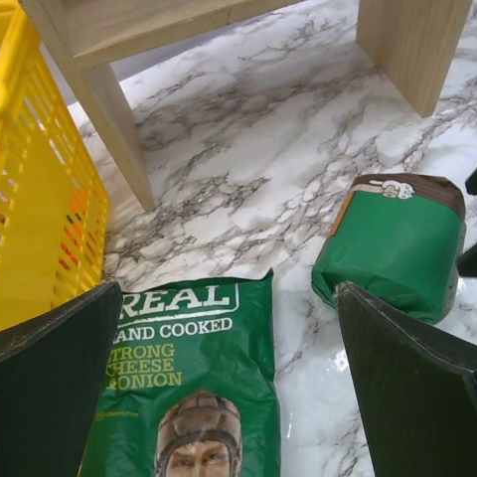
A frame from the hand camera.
Question: Stitching this image onto the left end of a panorama, would the green package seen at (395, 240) sit nearer the stitch line than the far edge?
Answer: Yes.

Question: Is the green package neither right of the centre nor in the exact middle of the photo?
Answer: No.

